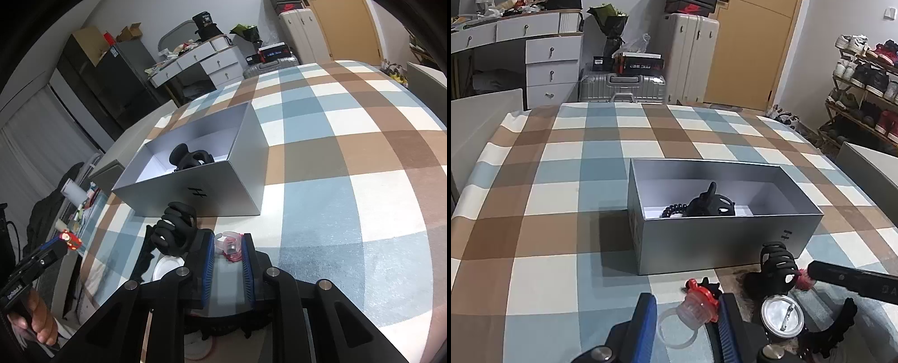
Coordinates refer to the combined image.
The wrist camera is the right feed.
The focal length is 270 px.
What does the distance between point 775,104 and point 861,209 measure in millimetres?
2334

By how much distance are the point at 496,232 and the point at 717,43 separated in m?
2.267

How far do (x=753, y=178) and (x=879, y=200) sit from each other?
1.208 feet

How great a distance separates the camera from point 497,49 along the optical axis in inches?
60.23

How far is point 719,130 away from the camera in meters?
0.571

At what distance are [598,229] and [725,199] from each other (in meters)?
0.140

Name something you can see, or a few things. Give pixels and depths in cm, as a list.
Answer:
- round silver tin (782, 317): 19.3 cm
- grey open box (722, 238): 22.6 cm

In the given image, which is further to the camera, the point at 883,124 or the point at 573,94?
the point at 573,94

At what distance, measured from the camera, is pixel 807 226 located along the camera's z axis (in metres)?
0.247

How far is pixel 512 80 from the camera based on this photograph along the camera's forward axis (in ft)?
5.157

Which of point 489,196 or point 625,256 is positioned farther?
point 489,196

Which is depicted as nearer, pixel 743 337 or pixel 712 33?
pixel 743 337

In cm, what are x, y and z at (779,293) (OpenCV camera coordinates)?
(9.2, 9.5, 21.2)

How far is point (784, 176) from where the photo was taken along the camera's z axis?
0.310m

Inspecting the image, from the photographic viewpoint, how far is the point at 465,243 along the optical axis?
22.0cm

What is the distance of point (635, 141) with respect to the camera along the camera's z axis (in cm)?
45.7

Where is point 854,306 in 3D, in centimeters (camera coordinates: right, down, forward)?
(18.1, 11.6, 20.9)

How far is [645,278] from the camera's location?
0.226 metres
